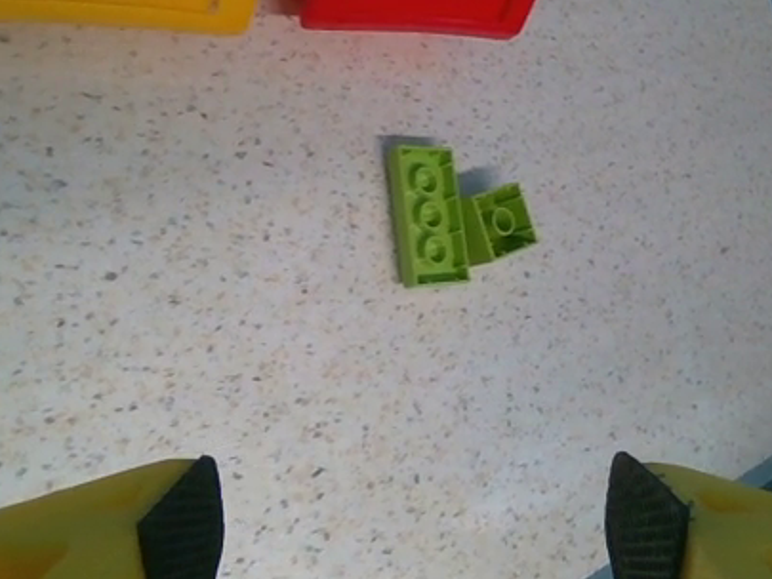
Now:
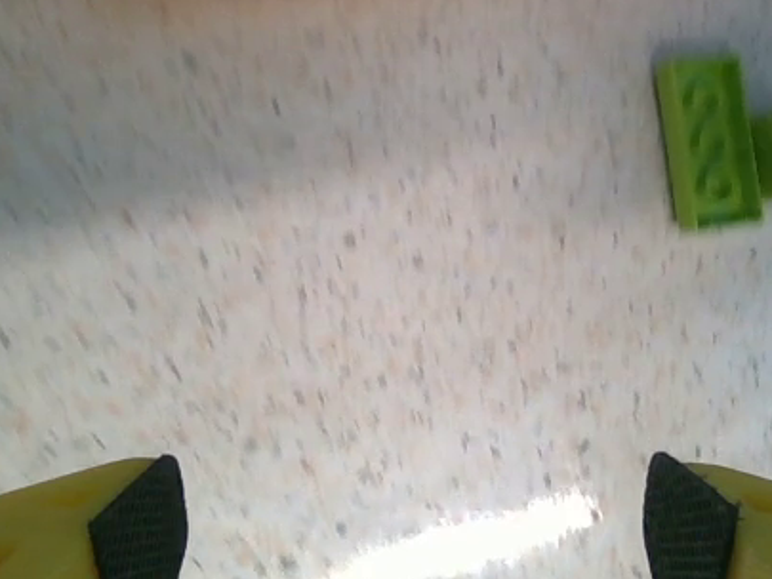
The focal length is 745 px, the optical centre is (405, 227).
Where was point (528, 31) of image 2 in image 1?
[283, 113]
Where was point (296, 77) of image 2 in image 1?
[71, 128]
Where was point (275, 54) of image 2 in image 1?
[52, 106]
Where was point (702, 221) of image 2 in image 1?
[422, 280]
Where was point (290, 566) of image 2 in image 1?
out of view
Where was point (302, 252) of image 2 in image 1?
[63, 284]
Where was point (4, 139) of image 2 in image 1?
out of view
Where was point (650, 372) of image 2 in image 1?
[377, 407]
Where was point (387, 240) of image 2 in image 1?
[146, 279]
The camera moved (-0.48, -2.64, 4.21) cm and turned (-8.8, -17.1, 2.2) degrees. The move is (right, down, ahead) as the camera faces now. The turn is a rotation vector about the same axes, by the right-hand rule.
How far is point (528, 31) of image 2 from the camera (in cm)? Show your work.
In image 1: (283, 113)
Lens distortion: small
Corrected for the turn = (283, 113) rotated by (8.8, 17.1, -2.2) degrees = (500, -7)
Disparity in y = -7 − 31 = -38 px
Pixels from centre = -7 − 227 = -234 px
Depth = (focal length × move down − pixels from centre × move ahead) / disparity = (745 × (-2.64) − (-234) × 4.21) / (-38) = (-1966.8 − (-985.14)) / (-38) = -981.66 / (-38) = 25.8 cm
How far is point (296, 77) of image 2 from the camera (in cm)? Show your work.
In image 1: (71, 128)
Lens distortion: small
Corrected for the turn = (71, 128) rotated by (8.8, 17.1, -2.2) degrees = (302, 29)
Disparity in y = 29 − 77 = -48 px
Pixels from centre = 29 − 227 = -198 px
Depth = (focal length × move down − pixels from centre × move ahead) / disparity = (745 × (-2.64) − (-198) × 4.21) / (-48) = (-1966.8 − (-833.58)) / (-48) = -1133.22 / (-48) = 23.6 cm
